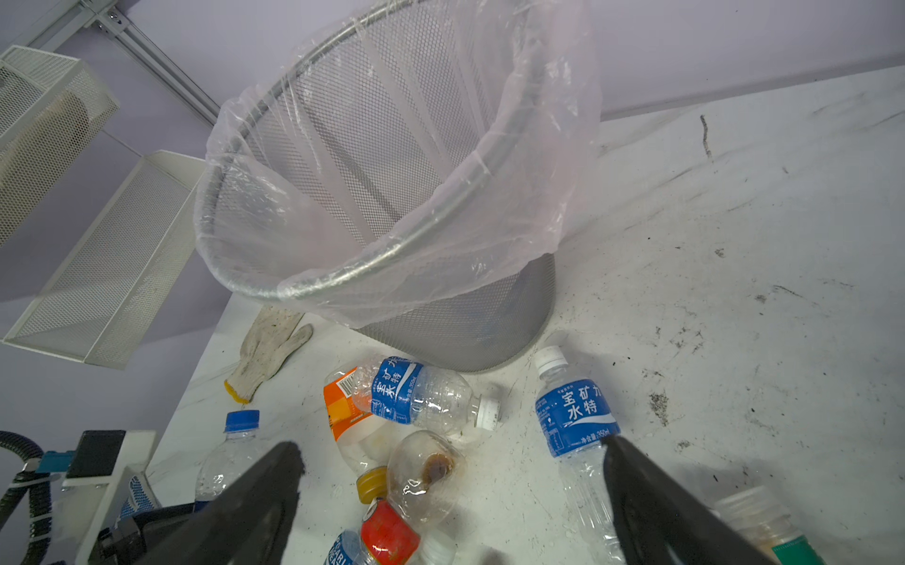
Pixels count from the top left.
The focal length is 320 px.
> What width must the gripper clear to close on the blue label at (576, 418)?
around 6.0 cm
> Depth estimate for the blue label at (576, 418), please.
around 27.5 cm
